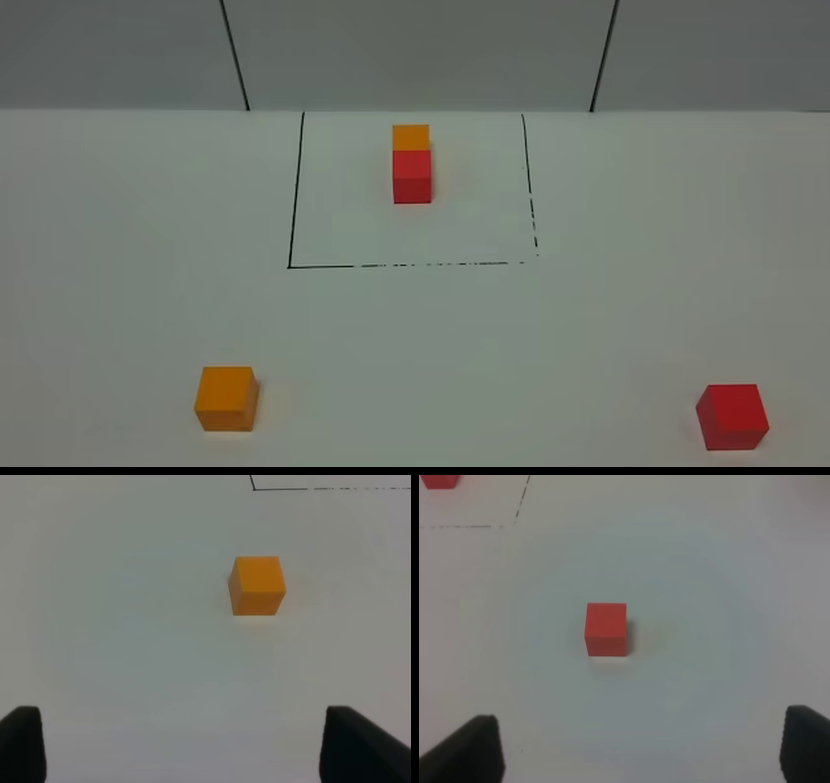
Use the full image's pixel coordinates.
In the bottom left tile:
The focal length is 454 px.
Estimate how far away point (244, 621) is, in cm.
41.5
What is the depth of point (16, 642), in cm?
38.1
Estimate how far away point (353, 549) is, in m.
0.478
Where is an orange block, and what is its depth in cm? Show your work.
Pixel: (257, 585)
Opposite edges: (257, 556), (257, 615)
Size in the image = 615 - 556 = 59 px
Actual size: about 5.4 cm
Depth = focal length * actual size / size in the image = 454 * 5.4 / 59 = 41.6 cm
